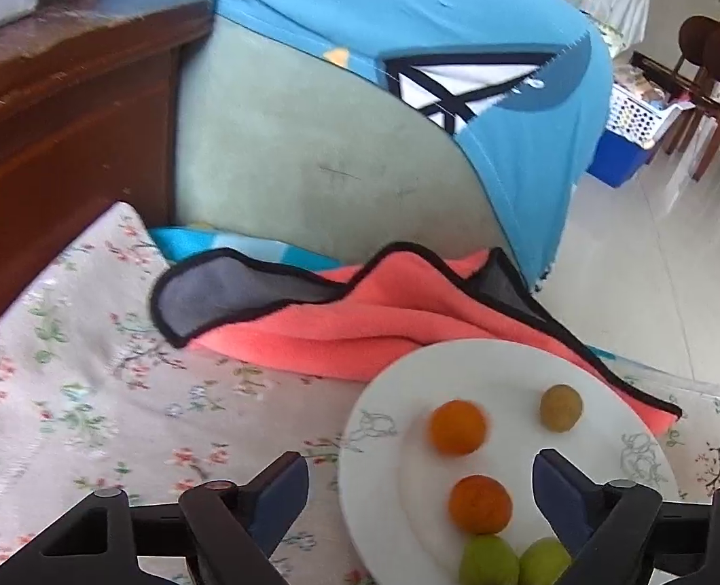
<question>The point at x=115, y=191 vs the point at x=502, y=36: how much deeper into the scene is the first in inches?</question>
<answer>2</answer>
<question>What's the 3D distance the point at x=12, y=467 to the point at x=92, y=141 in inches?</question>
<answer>8</answer>
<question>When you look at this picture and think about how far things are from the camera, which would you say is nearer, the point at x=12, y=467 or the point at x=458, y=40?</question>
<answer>point at x=12, y=467</answer>
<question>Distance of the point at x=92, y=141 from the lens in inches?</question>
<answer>11</answer>
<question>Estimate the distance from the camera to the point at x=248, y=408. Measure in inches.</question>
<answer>11</answer>
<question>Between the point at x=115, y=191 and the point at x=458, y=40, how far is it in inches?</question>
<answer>10</answer>
